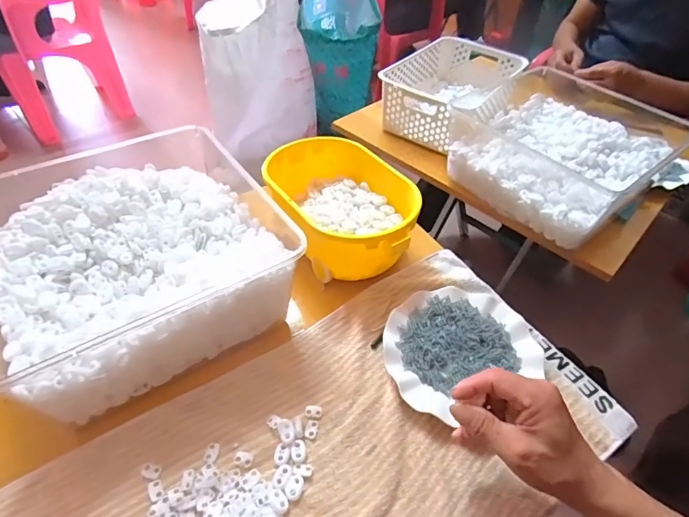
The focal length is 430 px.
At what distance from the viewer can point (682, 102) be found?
970mm

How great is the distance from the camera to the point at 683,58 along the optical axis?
1053 millimetres

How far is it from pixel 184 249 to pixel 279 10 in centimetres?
100.3

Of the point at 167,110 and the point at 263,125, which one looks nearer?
the point at 263,125

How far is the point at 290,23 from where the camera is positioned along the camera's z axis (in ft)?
4.179

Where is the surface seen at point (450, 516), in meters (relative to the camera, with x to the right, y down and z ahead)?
(0.100, 0.242, 0.403)

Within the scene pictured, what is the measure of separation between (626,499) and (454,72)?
93.2 cm

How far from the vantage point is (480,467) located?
0.427 m

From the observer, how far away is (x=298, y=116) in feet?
4.845

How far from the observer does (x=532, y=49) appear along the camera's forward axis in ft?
5.601

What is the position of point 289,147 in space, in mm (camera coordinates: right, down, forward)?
(-84, -169, 656)

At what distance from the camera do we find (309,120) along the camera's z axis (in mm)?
1513

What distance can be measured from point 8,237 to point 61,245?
66mm

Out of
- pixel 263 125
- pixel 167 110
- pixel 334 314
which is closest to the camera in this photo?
pixel 334 314

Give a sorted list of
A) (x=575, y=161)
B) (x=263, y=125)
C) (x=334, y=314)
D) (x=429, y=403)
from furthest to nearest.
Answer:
(x=263, y=125)
(x=575, y=161)
(x=334, y=314)
(x=429, y=403)

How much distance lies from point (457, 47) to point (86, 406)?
979mm

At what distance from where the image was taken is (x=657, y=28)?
1.044 meters

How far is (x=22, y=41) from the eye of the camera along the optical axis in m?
1.524

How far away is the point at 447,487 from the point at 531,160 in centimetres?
51.8

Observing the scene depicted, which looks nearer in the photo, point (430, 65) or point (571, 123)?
point (571, 123)

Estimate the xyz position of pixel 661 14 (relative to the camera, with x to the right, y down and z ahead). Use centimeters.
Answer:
(75.9, -58.4, 102.0)

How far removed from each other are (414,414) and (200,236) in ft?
1.059
